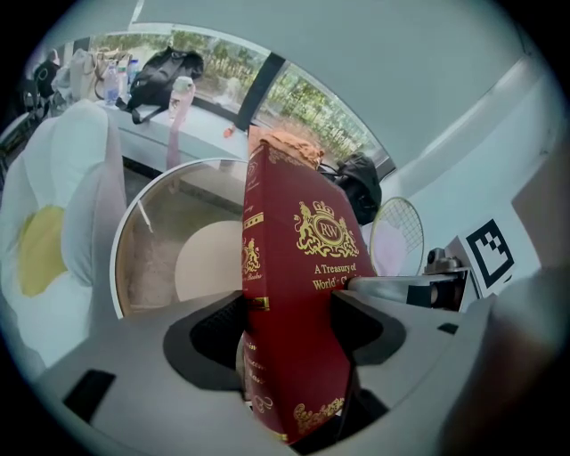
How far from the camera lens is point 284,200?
0.11 metres

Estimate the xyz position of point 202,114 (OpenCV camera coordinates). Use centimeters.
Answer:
(-42.4, -56.0, 49.6)

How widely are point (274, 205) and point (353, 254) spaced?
9.0cm

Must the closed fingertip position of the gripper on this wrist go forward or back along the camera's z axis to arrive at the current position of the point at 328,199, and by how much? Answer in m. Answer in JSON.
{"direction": "forward", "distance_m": 0.029}

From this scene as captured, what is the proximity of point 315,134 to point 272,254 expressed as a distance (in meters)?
0.89

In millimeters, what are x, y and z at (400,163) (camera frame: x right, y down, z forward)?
(695, -384, 641)

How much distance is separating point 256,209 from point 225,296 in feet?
0.20

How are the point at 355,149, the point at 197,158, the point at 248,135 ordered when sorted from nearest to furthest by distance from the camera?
the point at 197,158, the point at 248,135, the point at 355,149

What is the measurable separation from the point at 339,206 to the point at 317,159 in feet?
1.84

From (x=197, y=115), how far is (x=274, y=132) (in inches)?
15.73

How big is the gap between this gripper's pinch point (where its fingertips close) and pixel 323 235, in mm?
51

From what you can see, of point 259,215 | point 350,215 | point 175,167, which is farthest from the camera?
point 175,167

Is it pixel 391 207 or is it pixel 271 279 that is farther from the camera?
pixel 391 207

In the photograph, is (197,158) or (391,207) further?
(391,207)

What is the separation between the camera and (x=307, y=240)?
104 mm

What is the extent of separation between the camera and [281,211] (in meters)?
0.10

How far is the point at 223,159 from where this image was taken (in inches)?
13.55

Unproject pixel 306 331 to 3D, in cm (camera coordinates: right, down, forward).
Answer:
(1.2, 6.7, 7.2)

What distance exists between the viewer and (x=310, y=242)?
0.10m

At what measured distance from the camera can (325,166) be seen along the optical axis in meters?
0.72

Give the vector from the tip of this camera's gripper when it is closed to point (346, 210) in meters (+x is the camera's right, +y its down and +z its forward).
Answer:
(0.060, -0.071, 0.037)

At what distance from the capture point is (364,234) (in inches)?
22.64

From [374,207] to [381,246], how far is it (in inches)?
7.73

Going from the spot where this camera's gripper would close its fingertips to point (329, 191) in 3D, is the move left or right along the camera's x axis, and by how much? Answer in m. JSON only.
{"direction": "right", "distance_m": 0.041}

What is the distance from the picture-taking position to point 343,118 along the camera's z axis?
2.020ft

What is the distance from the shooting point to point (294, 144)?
54.2cm

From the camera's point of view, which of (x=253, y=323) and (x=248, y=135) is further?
(x=248, y=135)
